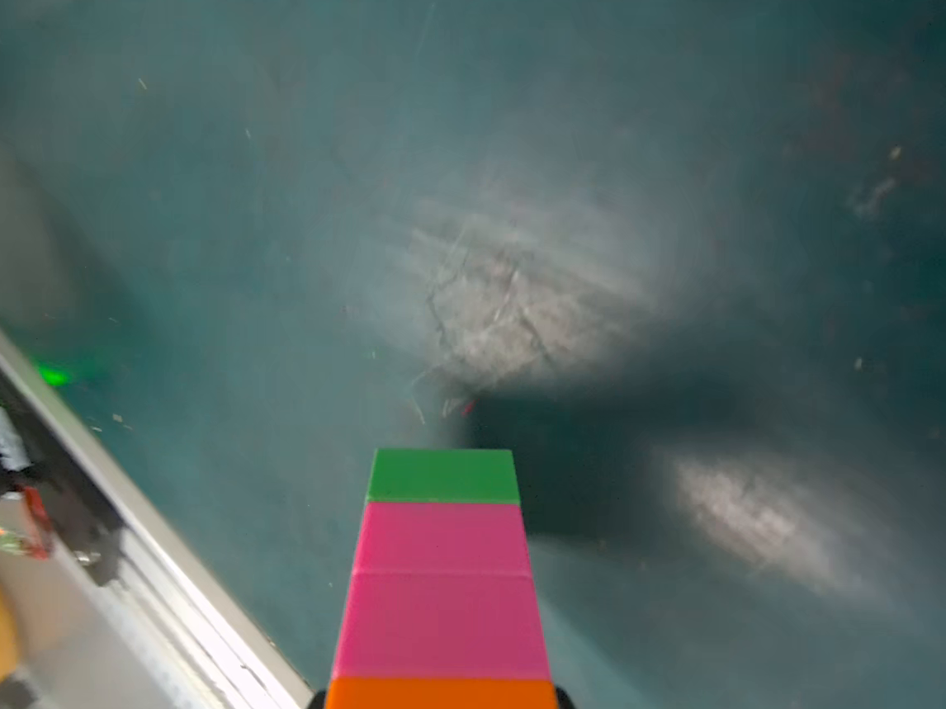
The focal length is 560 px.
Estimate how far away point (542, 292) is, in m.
0.122
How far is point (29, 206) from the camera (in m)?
0.232
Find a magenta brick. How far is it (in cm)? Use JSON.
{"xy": [442, 626], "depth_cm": 8.2}
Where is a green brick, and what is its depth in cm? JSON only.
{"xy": [414, 475], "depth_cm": 11.9}
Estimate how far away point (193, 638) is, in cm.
29.2
